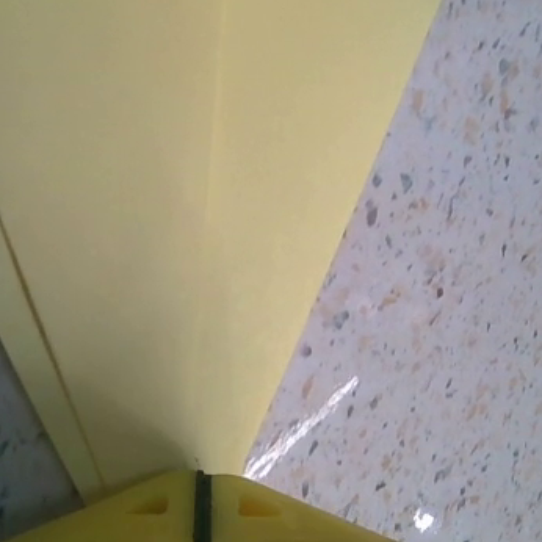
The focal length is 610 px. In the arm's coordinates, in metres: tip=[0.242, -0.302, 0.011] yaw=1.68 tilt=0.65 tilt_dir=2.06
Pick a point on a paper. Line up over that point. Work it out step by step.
Paper: pixel (163, 144)
Where the gripper would land: (192, 499)
Error right in the image ≈ -0.004 m
Error up in the image ≈ 0.055 m
Image right, in the arm's axes = (cos(yaw), sin(yaw)) = (cos(1.68), sin(1.68)) = (-0.109, 0.994)
Image up, in the arm's axes = (-sin(yaw), cos(yaw)) = (-0.994, -0.109)
Move = error right × image right + error up × image up = -0.004 × (-0.109, 0.994) + 0.055 × (-0.994, -0.109) = (-0.054, -0.010) m
New position = tip + move = (0.242, -0.302) + (-0.054, -0.010) = (0.188, -0.312) m
Distance to move = √((-0.054)² + (-0.010)²) = 0.055 m
Lined up to begin with (within 0.02 m)? 0.055 ≥ 0.02, so no
